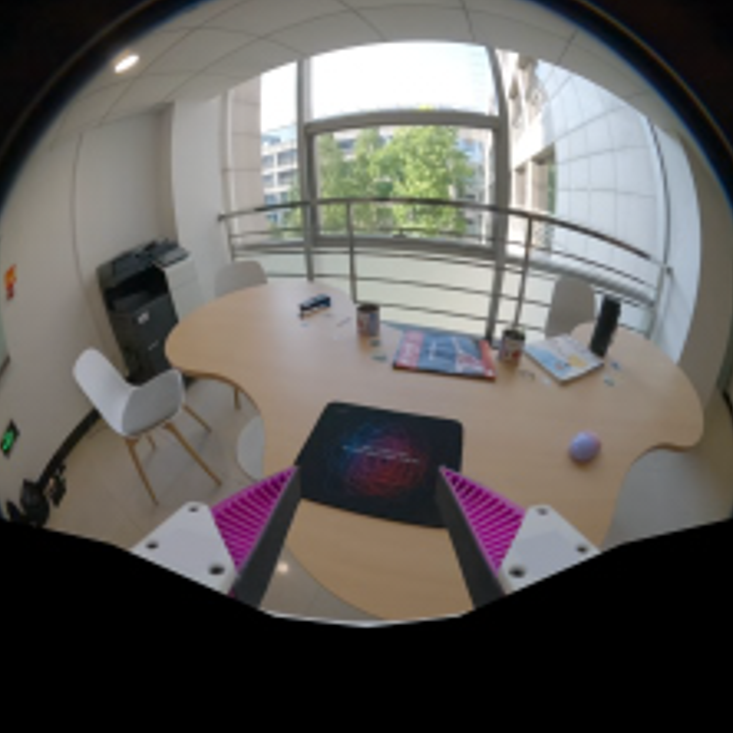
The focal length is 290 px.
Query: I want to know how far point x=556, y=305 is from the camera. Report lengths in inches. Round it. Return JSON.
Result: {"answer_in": 54}
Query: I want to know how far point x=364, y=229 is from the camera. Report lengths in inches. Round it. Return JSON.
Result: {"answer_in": 80}
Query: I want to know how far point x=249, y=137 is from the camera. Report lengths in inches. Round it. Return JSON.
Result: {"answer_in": 81}
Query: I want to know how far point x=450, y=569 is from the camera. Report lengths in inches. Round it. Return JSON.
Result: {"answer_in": 13}
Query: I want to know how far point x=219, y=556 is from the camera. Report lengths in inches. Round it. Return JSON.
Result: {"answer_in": 3}
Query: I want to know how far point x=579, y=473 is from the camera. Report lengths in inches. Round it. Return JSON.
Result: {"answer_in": 17}
